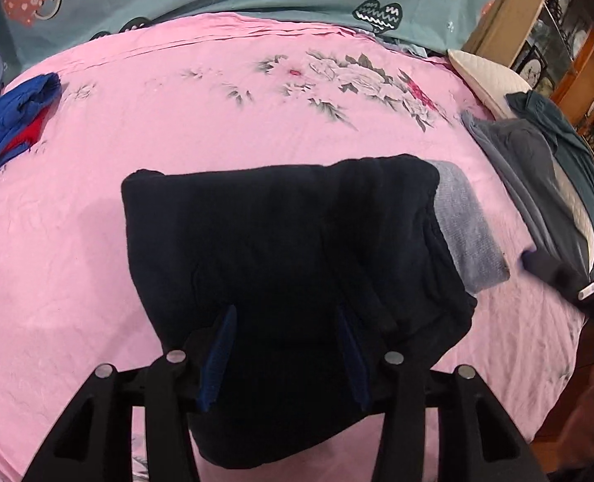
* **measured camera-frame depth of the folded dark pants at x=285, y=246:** 12.2 centimeters
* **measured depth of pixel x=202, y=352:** 7.7 centimeters
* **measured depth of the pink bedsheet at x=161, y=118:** 21.9 centimeters
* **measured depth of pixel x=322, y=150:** 24.3 centimeters
